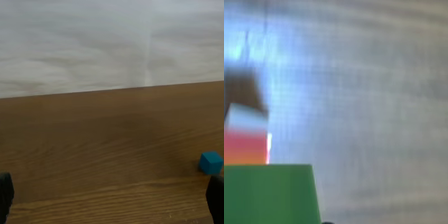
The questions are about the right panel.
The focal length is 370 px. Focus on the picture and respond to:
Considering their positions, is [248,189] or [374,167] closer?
[248,189]

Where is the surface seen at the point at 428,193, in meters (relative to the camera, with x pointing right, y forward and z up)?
(0.066, 0.283, -0.060)

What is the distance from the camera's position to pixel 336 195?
0.265m

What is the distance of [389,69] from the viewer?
0.230 metres

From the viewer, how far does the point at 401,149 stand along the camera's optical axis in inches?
10.20

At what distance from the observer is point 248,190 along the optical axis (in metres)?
0.089

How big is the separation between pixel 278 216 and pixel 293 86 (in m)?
0.143

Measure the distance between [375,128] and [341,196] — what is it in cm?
5.8

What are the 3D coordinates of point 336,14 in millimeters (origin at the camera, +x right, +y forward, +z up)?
(-1, 207, 54)

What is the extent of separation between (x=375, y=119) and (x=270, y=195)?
161mm

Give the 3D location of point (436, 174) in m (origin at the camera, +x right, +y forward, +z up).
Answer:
(0.070, 0.276, -0.045)

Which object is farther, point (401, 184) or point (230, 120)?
point (401, 184)

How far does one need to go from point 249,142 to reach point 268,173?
0.302 feet

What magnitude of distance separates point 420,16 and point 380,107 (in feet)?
0.192

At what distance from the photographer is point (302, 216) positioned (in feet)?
0.278

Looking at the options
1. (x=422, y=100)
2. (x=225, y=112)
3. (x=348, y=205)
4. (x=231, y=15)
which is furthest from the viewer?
(x=348, y=205)

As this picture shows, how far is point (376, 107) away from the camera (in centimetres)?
24.0

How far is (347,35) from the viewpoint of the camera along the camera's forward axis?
0.214m

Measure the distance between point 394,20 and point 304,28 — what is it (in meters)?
0.051

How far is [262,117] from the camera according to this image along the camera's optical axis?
22.3 centimetres

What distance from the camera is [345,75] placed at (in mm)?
225

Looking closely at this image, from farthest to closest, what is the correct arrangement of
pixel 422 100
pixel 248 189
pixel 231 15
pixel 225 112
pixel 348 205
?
pixel 348 205 → pixel 422 100 → pixel 225 112 → pixel 231 15 → pixel 248 189

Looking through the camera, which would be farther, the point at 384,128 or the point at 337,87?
the point at 384,128
